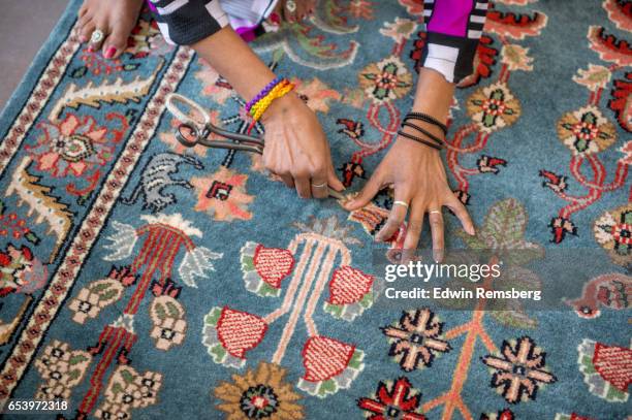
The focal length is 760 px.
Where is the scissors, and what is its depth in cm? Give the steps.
Pixel: (206, 128)
Opposite edges: (166, 107), (346, 198)
Size in pixels = sqrt((346 - 166)**2 + (198 - 107)**2) = 202 px
Real size ~ 23.0 cm
Distance = focal length * real size / size in pixels = 760 * 23.0 / 202 = 86.5 cm
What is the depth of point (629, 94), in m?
0.944
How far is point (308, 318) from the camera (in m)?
0.840
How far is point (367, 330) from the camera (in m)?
0.833
